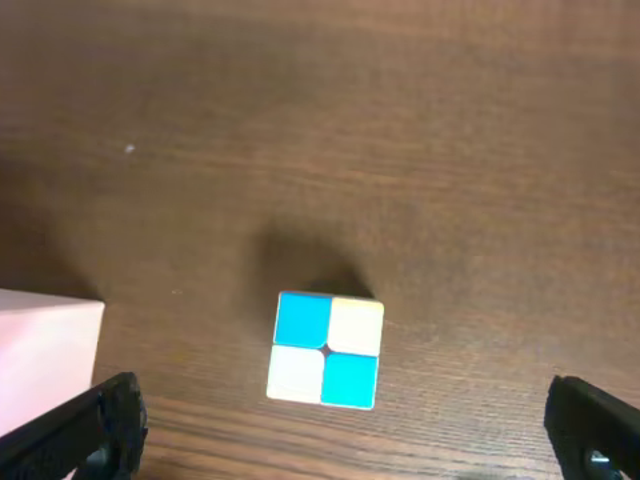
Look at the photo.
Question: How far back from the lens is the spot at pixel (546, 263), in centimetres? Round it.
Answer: Roughly 25 cm.

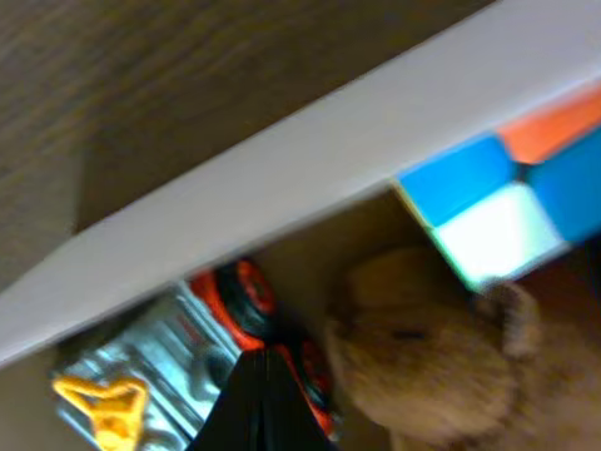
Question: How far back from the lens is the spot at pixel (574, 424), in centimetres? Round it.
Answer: Roughly 11 cm.

